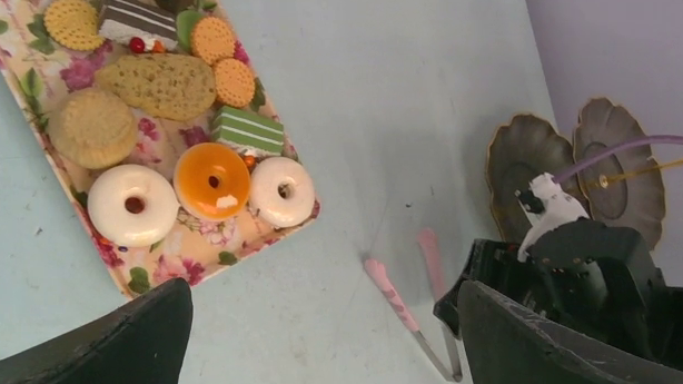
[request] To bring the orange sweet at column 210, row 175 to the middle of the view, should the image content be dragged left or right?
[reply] right
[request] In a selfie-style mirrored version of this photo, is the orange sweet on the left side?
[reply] no
